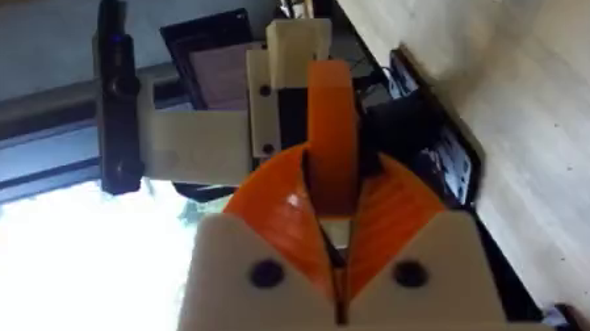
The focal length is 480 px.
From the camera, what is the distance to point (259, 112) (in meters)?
0.347

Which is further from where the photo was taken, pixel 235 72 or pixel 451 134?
pixel 235 72

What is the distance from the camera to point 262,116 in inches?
13.62

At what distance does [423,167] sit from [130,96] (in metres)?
0.332

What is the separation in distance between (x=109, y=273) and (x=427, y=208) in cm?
326.6

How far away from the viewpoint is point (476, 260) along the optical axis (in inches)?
5.18

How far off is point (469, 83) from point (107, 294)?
10.107 feet

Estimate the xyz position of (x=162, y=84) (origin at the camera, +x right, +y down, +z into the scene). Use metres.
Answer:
(-0.934, -0.575, 3.467)

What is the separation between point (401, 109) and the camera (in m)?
0.520

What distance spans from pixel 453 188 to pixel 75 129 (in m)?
3.289

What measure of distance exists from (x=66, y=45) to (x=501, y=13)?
3.197 meters

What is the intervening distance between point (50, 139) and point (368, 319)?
3633 millimetres

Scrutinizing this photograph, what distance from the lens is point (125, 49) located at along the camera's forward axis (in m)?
0.377

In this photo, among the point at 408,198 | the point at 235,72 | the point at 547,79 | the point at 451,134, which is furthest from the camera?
the point at 235,72

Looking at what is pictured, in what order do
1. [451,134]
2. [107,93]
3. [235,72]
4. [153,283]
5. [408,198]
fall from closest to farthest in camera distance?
[408,198], [107,93], [451,134], [235,72], [153,283]

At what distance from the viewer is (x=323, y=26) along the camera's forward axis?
329mm

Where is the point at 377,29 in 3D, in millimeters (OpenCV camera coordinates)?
(111, -182, 632)

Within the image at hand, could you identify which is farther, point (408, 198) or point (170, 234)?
point (170, 234)

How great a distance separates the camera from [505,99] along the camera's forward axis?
37.0 centimetres

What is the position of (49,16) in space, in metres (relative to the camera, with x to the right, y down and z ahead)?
(-1.436, -0.879, 2.904)

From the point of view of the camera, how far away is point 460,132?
1.519ft

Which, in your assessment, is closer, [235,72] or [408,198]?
[408,198]

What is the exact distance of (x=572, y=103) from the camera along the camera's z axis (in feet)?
0.969
